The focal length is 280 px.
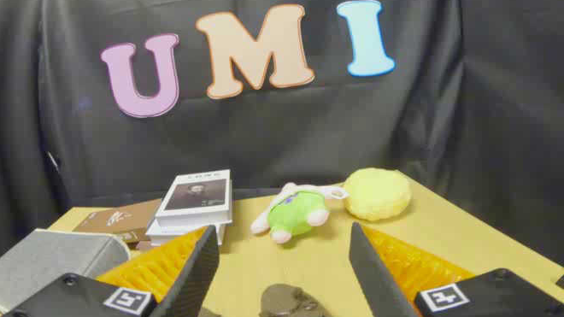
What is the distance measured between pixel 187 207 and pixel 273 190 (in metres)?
0.466

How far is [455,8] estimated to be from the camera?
0.793 meters

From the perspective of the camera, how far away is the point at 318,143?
101.1 cm

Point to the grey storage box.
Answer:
[44, 264]

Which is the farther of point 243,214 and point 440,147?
point 440,147

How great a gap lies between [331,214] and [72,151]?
1.045 m

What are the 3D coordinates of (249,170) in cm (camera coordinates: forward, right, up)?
(105.6, -12.4, -5.4)

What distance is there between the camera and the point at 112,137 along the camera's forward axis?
96.7 cm

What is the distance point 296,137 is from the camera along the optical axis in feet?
3.320

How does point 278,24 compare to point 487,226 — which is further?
point 278,24

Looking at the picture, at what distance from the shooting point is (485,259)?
0.394 m

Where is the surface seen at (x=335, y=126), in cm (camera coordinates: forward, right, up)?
(99.1, 19.2, 12.8)

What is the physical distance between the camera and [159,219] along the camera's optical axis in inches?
23.25

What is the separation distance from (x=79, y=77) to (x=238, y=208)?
34.22 inches

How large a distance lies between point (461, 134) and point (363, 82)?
47.9cm

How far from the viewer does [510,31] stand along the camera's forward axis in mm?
603

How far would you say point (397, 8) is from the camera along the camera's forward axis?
855 mm
